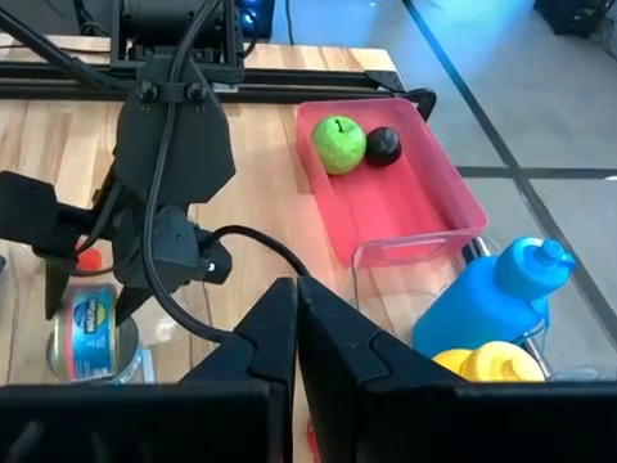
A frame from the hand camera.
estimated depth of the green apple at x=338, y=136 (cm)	57.1
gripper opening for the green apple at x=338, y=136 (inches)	2.9
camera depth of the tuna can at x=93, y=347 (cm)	34.3
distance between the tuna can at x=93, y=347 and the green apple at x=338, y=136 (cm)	40.0
